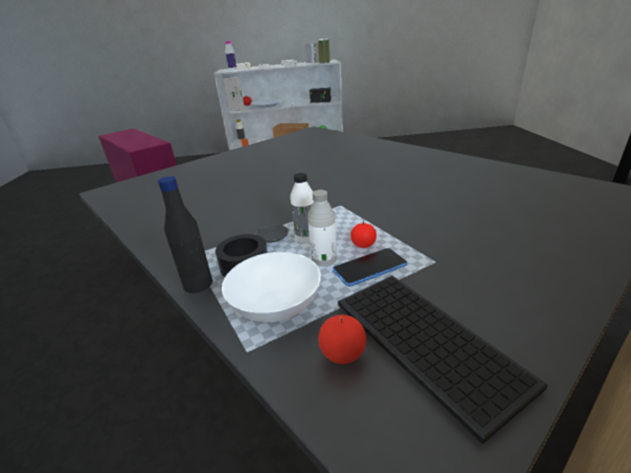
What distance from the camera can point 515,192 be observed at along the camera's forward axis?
3.298 feet

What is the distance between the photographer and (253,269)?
0.701m

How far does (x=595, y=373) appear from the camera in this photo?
116.8 centimetres

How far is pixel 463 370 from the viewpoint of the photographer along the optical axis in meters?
0.489

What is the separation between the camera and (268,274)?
2.325 ft

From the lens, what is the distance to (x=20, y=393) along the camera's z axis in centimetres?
126.3

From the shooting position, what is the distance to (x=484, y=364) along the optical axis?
49.9cm

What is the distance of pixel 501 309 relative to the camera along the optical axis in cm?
61.0

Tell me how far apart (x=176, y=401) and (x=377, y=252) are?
899mm

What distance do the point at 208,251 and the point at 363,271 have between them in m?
0.376

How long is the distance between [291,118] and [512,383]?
218.0 cm

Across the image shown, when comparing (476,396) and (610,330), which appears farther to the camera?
(610,330)

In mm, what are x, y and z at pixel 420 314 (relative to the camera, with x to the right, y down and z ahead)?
(175, 130, 587)

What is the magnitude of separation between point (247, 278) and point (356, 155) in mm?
869

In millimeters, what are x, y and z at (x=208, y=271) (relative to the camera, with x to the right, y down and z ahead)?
(-217, 71, 715)

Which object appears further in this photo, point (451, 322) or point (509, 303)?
point (509, 303)

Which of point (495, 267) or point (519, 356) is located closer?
point (519, 356)

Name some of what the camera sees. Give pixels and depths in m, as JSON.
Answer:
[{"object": "bottle", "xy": [301, 207], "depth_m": 0.801}, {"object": "phone", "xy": [369, 266], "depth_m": 0.730}, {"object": "bowl", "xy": [271, 286], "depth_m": 0.700}]
